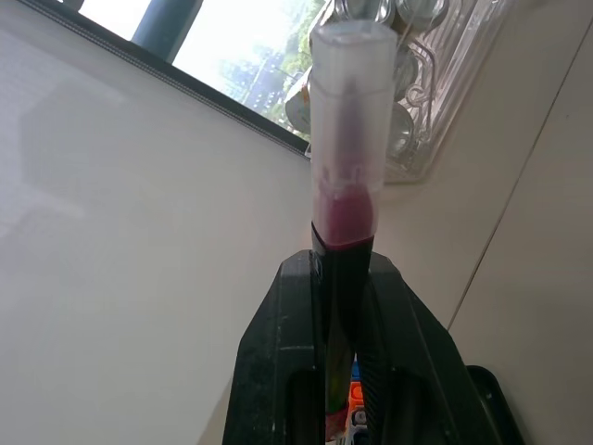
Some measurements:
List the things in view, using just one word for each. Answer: Gripper, tray, containers, window, wall, surface
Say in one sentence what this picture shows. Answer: A dark gripper holds an upright object with a translucent whitish top and a pink section, in front of a pale surface and a clear tray of containers.
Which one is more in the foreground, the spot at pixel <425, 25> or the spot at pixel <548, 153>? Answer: spot at pixel <548, 153>
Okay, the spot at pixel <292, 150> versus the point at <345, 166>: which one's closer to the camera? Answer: point at <345, 166>
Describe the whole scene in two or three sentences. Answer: The view is tilted, with dark gripper fingers rising from the bottom around a slim object that has a translucent top and a pink part. Behind it are a plain pale wall and a light surface with a thin seam, and a clear tray of round containers sits near the top. Daylight and greenery show through a window at the upper left.
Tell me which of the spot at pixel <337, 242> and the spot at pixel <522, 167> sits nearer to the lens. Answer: spot at pixel <337, 242>
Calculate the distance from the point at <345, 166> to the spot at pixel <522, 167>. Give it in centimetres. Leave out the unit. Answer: 22.2
